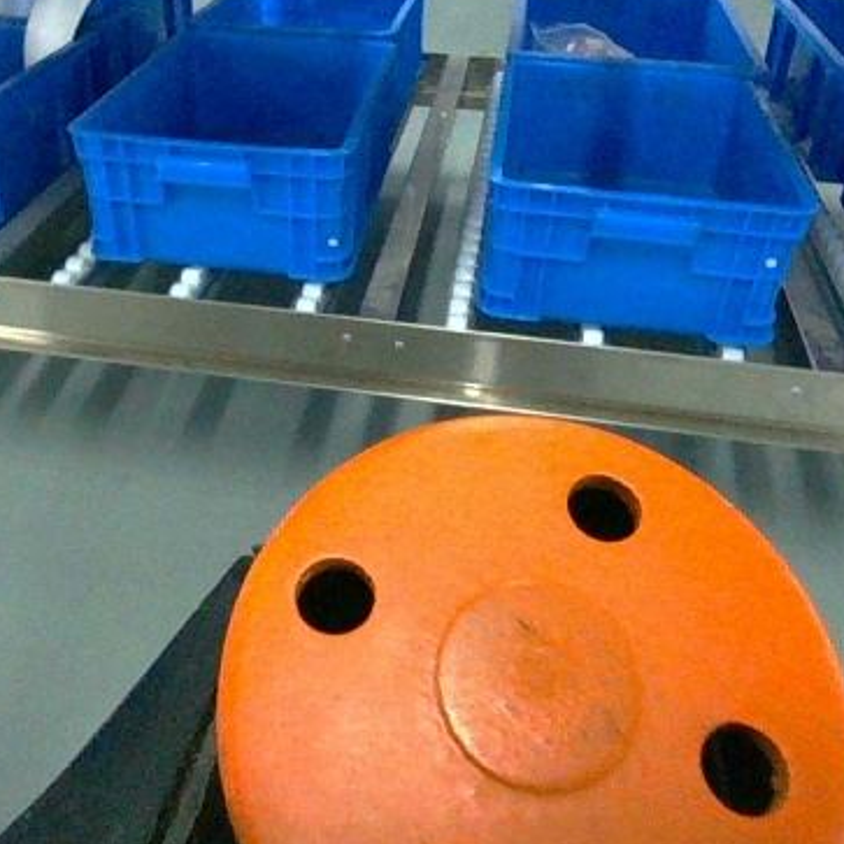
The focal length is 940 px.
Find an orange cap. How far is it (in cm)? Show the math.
Pixel: (521, 668)
Opposite edges: (224, 657), (835, 657)
Apparent size = 835 - 224 = 611 px
Actual size ~ 4.6 cm
Depth = focal length * actual size / apparent size = 940 * 4.6 / 611 = 7.1 cm
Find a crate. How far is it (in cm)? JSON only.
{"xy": [698, 226], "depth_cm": 90.9}
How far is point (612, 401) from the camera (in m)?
0.984
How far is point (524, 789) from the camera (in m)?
0.064
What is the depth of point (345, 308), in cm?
117.9
